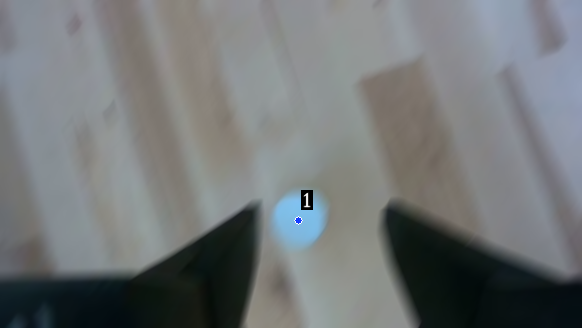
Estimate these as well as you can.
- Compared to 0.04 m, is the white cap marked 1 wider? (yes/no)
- no
